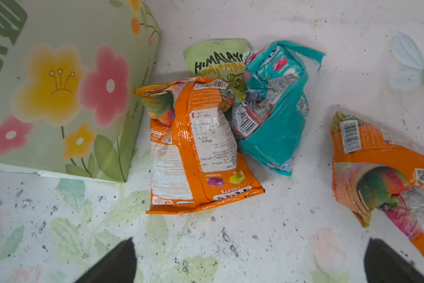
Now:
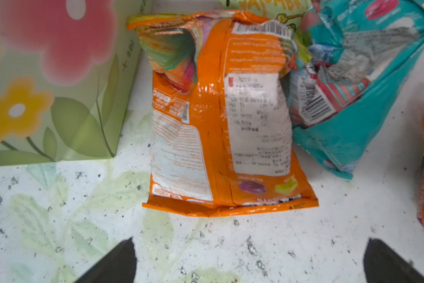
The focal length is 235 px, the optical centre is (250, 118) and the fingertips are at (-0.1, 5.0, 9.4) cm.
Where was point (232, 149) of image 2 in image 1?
[199, 156]
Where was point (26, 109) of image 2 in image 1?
[83, 141]
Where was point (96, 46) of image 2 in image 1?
[119, 106]
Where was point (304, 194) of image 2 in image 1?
[253, 185]
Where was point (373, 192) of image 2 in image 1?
[308, 184]
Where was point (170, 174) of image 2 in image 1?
[163, 183]
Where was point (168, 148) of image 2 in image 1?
[161, 163]
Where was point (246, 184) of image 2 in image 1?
[212, 180]
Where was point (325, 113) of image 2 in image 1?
[252, 127]
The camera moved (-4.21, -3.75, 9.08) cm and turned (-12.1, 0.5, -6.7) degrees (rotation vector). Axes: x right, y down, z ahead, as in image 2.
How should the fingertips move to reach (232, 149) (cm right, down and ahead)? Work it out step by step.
In image 1: (199, 156)
Lens distortion: small
Without the rotation = (199, 156) rotated by (12.1, -0.5, 6.7) degrees = (196, 100)
Shift in y = 100 - 149 = -49 px
Pixels from centre = 100 - 118 = -18 px
Depth = (focal length · move down - pixels from centre · move ahead) / shift = (235 · (-3.75) - (-18) · 9.08) / (-49) = (-881.25 - (-163.44)) / (-49) = -717.81 / (-49) = 14.6 cm
Right of the camera = (x - centre x) · depth / focal length = (232 - 250) · 14.6 / 235 = -1.1 cm
Down from the camera = (y - centre y) · depth / focal length = (149 - 118) · 14.6 / 235 = 1.9 cm
From the fingertips = (right, down, depth) - fingertips = (-1.1, 1.9, 14.6) - (-0.1, 5.0, 9.4) = (-1.0, -3.1, 5.2) cm
Would closing now pinch that exact spot? no
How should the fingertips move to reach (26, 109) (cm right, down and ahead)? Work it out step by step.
In image 1: (83, 141)
Lens distortion: small
Without the rotation = (83, 141) rotated by (12.1, -0.5, 6.7) degrees = (79, 71)
Shift in x = 79 - 26 = 53 px
Pixels from centre = 79 - 250 = -171 px
Depth = (focal length · move right - pixels from centre · move ahead) / shift = (235 · (-4.21) - (-171) · 9.08) / 53 = (-989.35 - (-1552.68)) / 53 = 563.33 / 53 = 10.6 cm
Right of the camera = (x - centre x) · depth / focal length = (26 - 250) · 10.6 / 235 = -10.1 cm
Down from the camera = (y - centre y) · depth / focal length = (109 - 118) · 10.6 / 235 = -0.4 cm
From the fingertips = (right, down, depth) - fingertips = (-10.1, -0.4, 10.6) - (-0.1, 5.0, 9.4) = (-10.0, -5.4, 1.2) cm
Would closing now pinch that exact spot? no
